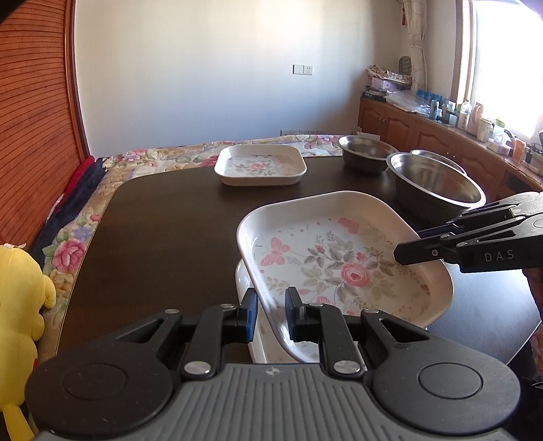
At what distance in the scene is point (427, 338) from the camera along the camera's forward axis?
0.068 metres

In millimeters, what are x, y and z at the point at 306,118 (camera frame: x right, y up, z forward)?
(288, 1030, 2046)

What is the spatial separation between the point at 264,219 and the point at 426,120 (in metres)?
1.716

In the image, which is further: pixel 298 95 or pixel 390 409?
pixel 298 95

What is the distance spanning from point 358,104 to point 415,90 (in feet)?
1.910

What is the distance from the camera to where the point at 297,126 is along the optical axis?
207.7cm

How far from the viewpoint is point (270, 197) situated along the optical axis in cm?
35.6

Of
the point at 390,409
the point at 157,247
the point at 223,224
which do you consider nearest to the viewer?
the point at 390,409

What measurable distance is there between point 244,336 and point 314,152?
1269 millimetres

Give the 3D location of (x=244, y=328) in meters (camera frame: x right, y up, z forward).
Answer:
(-0.011, -0.036, 0.093)

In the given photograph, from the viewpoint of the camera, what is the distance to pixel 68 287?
470mm

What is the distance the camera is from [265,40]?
1557mm

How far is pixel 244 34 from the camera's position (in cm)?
149.7

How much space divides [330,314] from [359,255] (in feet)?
0.383

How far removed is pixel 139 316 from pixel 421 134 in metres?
1.838

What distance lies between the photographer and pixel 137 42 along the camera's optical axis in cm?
129.6

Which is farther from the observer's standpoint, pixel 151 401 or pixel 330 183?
pixel 330 183

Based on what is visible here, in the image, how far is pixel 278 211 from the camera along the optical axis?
20.4 cm

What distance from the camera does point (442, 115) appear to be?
1364 millimetres

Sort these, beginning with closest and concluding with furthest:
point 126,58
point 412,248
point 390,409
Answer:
point 390,409, point 412,248, point 126,58

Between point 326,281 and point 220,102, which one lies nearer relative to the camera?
point 326,281

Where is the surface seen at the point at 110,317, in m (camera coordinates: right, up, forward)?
(-0.153, -0.077, 0.190)

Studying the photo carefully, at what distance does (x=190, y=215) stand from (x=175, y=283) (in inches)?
4.61
